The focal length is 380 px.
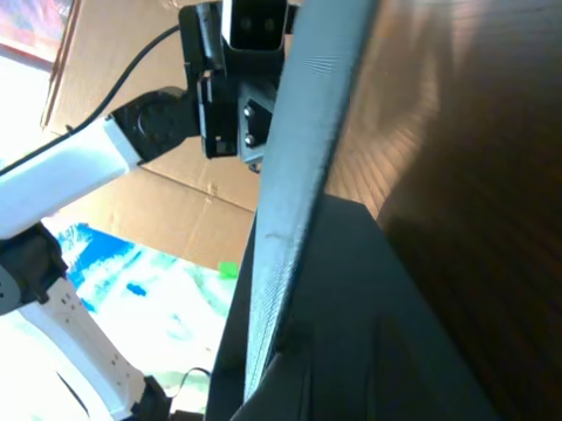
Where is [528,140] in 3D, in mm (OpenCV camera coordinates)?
(106, -30, 154)

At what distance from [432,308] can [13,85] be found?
1064mm

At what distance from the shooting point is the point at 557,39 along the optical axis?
15.5 centimetres

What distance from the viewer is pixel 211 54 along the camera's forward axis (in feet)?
1.136

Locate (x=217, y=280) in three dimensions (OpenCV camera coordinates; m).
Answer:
(-0.184, 0.204, 1.131)

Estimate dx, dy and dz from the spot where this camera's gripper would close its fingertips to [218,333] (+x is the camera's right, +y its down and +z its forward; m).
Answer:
(-0.199, 0.350, 1.106)

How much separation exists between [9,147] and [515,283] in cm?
113.3

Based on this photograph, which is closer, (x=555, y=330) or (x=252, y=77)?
(x=555, y=330)

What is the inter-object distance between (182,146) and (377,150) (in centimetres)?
72.1

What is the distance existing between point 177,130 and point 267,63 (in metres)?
0.121

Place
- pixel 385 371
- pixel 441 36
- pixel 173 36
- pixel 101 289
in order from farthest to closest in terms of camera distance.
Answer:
pixel 101 289
pixel 173 36
pixel 441 36
pixel 385 371

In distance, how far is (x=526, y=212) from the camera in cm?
14.4

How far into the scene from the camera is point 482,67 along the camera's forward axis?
20.5 centimetres

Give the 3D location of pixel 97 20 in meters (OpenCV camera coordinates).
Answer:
(-0.398, -0.416, 0.853)

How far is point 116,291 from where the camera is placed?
1.133 meters

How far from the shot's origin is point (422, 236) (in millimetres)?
213

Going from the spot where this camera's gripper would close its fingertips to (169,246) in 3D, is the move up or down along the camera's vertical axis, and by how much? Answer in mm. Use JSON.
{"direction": "down", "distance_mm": 63}

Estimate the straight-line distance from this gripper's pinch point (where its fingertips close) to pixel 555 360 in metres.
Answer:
0.084

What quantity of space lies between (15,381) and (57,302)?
1044 mm

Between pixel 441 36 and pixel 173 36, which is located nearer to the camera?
pixel 441 36

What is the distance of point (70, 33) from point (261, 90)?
804 millimetres

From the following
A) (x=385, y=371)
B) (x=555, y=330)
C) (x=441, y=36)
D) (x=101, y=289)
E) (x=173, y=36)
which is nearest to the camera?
(x=385, y=371)

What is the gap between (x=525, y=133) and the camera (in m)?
0.157

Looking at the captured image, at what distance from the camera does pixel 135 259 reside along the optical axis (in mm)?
1098

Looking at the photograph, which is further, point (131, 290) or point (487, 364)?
point (131, 290)

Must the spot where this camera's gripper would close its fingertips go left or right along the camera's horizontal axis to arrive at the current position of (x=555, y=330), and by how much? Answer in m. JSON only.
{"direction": "right", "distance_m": 0.083}

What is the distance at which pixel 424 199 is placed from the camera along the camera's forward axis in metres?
0.224
